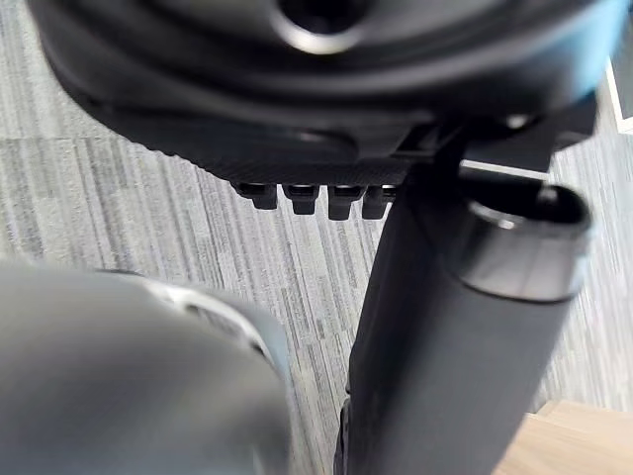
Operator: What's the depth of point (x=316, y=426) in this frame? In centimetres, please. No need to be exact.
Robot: The camera is 69 centimetres from point (x=316, y=426).
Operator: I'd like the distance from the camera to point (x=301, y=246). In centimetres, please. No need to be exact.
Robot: It's about 70 centimetres away.
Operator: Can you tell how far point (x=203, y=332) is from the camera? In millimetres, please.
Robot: Depth: 132 millimetres.
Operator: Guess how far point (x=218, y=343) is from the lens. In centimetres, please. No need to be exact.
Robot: 14 centimetres, roughly.
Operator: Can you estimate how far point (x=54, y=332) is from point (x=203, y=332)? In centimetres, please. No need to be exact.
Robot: approx 11 centimetres
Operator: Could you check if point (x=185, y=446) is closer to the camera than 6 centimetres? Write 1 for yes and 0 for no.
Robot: 0
